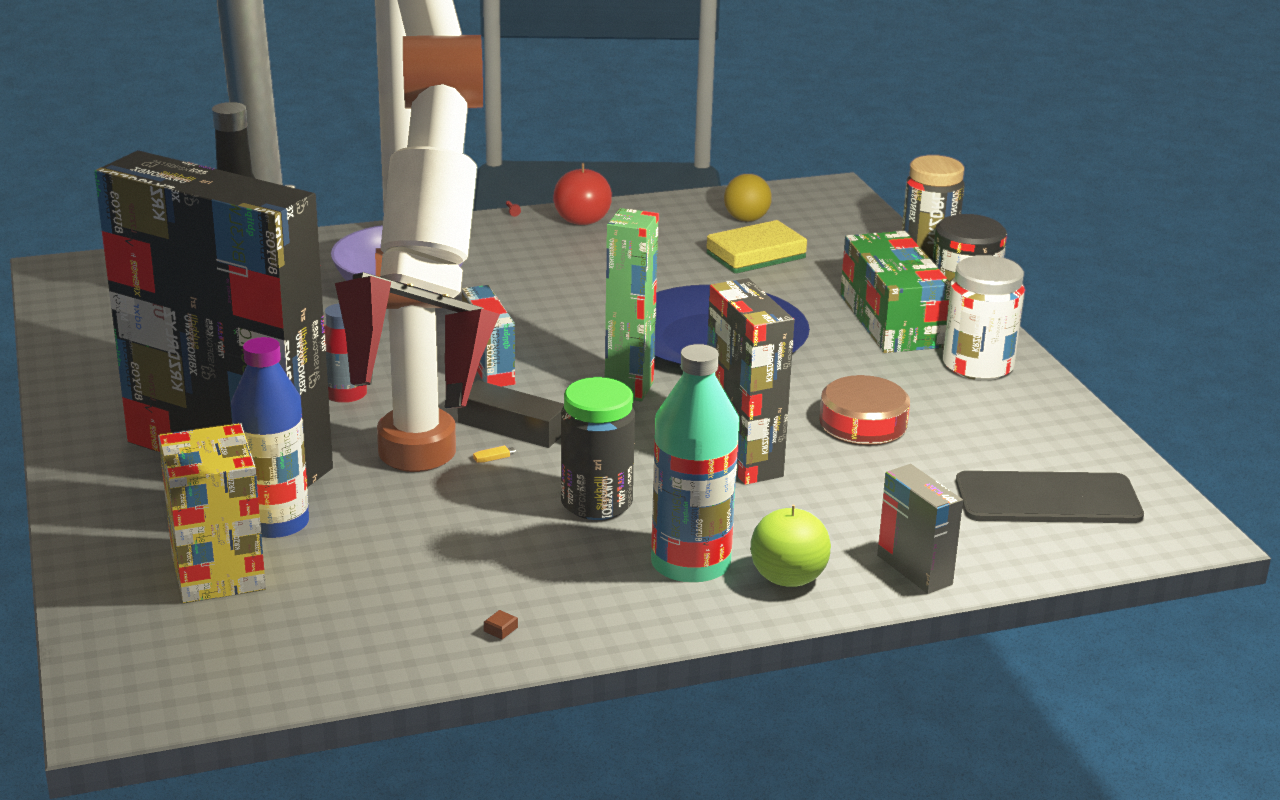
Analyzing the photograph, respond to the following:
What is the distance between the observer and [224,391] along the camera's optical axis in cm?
170.2

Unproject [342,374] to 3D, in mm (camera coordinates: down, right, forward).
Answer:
(-25, -288, 1855)

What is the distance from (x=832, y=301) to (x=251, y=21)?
695mm

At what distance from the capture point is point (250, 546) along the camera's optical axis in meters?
1.562

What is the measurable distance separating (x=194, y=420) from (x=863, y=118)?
354.7cm

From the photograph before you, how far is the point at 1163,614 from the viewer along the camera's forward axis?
3081 mm

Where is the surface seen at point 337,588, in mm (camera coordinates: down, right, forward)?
(157, -252, 1591)

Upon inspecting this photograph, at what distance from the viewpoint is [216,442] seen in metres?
1.562

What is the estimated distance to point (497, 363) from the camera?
1.891 m

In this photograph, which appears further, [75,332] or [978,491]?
[75,332]

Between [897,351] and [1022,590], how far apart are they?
43.7 cm

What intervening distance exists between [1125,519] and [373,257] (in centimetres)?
88.5

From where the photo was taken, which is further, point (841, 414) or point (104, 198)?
point (841, 414)

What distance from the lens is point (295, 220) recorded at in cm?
161.2

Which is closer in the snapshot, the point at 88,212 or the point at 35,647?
the point at 35,647

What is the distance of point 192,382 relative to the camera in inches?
67.57

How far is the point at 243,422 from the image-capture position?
1605mm
